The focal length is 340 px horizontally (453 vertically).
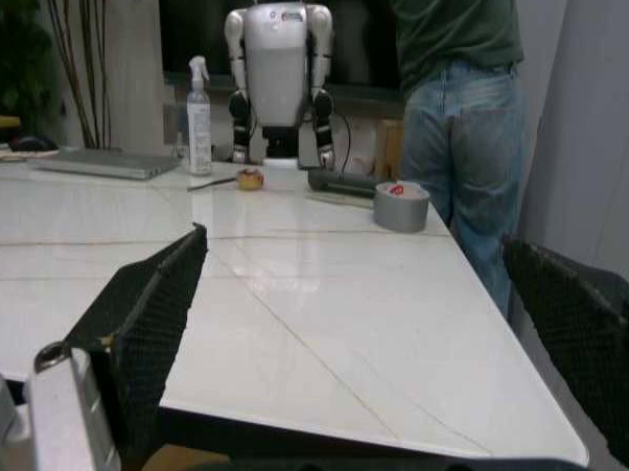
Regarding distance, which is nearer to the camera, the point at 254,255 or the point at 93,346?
the point at 93,346

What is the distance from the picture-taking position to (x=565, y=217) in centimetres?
102.4

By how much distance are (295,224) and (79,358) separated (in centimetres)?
56.5

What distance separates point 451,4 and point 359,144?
1.592 m

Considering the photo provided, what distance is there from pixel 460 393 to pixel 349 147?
7.603ft

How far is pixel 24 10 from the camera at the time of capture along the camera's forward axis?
91.84 inches

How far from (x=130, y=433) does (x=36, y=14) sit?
3.314 m

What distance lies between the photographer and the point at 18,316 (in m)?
0.351

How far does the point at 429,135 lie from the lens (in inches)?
42.18

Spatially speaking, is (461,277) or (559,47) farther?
(559,47)

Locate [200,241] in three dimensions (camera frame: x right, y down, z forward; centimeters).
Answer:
(-3.9, 0.1, 11.6)

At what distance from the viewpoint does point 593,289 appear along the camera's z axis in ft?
0.275

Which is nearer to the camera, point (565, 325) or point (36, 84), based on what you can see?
point (565, 325)

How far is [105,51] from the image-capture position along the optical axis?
8.596 feet

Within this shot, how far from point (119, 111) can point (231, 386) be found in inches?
119.01

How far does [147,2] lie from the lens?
2.526 metres

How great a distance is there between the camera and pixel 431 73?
106.3 cm

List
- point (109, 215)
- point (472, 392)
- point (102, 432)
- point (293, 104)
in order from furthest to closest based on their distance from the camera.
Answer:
1. point (293, 104)
2. point (109, 215)
3. point (472, 392)
4. point (102, 432)

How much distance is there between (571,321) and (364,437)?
19.6cm

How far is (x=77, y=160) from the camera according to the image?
850 mm

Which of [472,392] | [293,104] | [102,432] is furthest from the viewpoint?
[293,104]

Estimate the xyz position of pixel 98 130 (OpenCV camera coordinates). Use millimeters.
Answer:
(-1718, -632, 2685)

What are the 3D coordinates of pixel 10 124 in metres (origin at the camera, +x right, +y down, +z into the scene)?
(-1.540, -0.421, 1.709)
